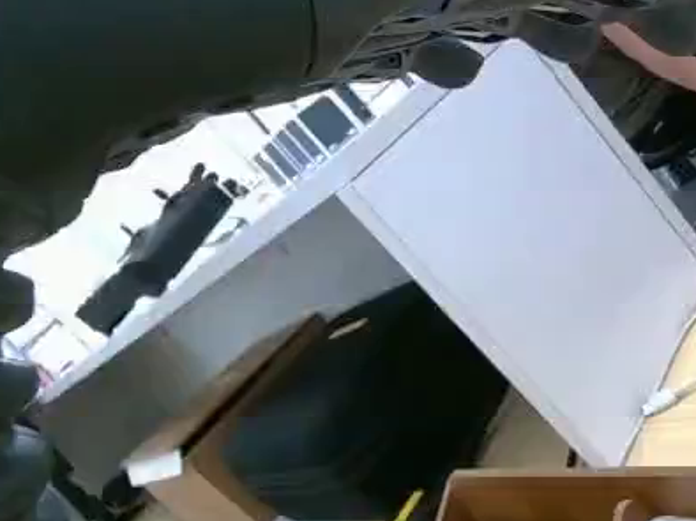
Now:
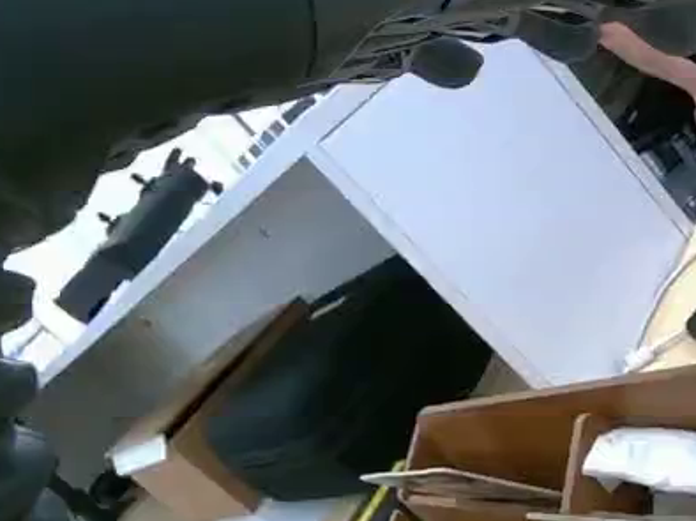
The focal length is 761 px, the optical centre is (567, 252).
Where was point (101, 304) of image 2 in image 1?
[123, 317]
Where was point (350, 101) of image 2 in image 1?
[382, 139]
